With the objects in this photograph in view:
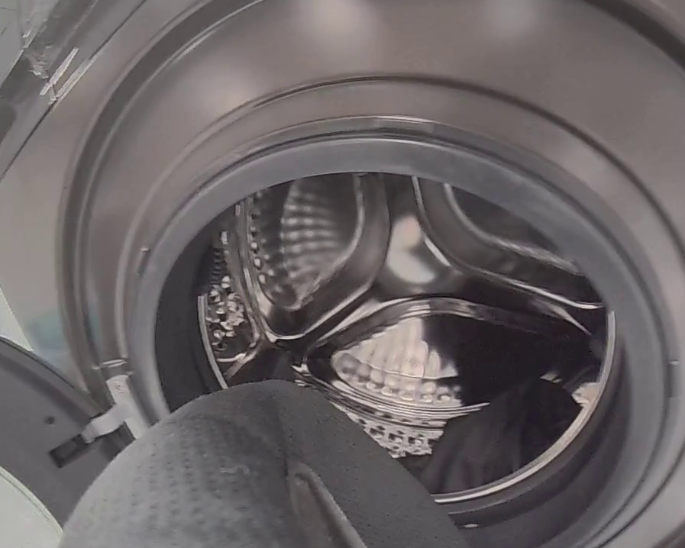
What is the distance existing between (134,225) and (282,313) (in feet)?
1.18

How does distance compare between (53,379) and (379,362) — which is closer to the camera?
(53,379)

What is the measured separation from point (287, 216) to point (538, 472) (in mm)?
392

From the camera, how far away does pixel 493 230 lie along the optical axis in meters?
0.44

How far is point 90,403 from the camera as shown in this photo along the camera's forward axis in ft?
0.87

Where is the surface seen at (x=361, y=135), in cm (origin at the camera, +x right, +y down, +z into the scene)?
(0.9, -5.5, 15.6)

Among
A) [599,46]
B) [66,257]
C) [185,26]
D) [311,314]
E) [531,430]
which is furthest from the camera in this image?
[311,314]

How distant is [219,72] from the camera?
165 mm

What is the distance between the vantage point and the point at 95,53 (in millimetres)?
166

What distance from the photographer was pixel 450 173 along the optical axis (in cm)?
15.1

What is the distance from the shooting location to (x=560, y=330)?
1.501 feet

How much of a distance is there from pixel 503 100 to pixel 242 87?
0.11 meters

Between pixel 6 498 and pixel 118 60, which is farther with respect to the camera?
pixel 6 498

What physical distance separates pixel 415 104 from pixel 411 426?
1.555 feet

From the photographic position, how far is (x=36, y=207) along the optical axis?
0.23 metres

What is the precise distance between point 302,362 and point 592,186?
1.644 ft

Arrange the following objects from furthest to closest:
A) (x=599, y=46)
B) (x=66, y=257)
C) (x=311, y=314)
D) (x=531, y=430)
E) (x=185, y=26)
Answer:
1. (x=311, y=314)
2. (x=531, y=430)
3. (x=66, y=257)
4. (x=185, y=26)
5. (x=599, y=46)

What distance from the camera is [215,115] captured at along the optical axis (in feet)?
0.58

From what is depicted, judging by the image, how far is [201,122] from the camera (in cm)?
17.9

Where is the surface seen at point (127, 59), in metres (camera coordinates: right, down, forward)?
(-0.105, -0.110, 0.164)

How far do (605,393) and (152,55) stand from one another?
0.33 meters

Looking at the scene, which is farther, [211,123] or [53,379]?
[53,379]

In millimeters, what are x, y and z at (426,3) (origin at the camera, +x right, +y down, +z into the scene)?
(36, -100, 132)
